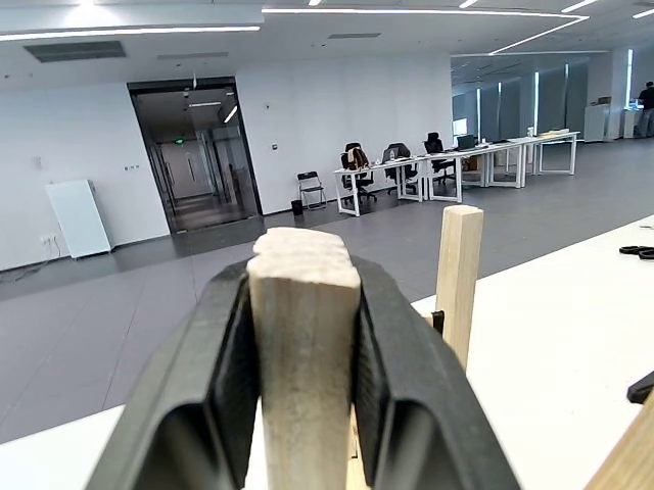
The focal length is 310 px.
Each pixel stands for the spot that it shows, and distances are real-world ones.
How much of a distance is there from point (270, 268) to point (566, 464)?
0.38 m

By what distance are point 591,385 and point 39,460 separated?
667 millimetres

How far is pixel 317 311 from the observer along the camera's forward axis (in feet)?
0.22

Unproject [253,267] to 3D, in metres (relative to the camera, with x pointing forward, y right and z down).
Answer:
(0.069, -0.016, 0.003)

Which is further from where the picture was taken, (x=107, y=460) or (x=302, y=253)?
(x=302, y=253)

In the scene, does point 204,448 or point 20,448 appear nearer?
point 204,448

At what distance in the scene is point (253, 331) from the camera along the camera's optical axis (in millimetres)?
72

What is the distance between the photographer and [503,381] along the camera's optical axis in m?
0.40

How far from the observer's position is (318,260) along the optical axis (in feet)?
0.24

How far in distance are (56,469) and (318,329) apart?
1.530 ft

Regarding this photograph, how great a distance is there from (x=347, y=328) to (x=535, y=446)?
1.200ft

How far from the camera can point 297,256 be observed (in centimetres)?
7.5

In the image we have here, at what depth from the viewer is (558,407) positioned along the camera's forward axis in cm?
35.2

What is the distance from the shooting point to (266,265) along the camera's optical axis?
0.07 m

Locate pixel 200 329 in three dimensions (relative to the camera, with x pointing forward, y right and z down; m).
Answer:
(0.060, -0.024, 0.014)

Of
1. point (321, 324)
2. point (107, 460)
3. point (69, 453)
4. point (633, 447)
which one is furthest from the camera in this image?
point (69, 453)

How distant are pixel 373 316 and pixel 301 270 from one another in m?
0.02

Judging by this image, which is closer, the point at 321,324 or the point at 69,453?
the point at 321,324

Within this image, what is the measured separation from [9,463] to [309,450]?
50.4cm

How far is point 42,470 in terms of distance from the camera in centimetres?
34.3

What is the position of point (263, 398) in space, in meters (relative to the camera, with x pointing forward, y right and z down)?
(0.077, -0.015, 0.035)

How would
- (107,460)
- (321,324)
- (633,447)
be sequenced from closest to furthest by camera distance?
(107,460) → (321,324) → (633,447)

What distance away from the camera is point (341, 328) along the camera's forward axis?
68 mm
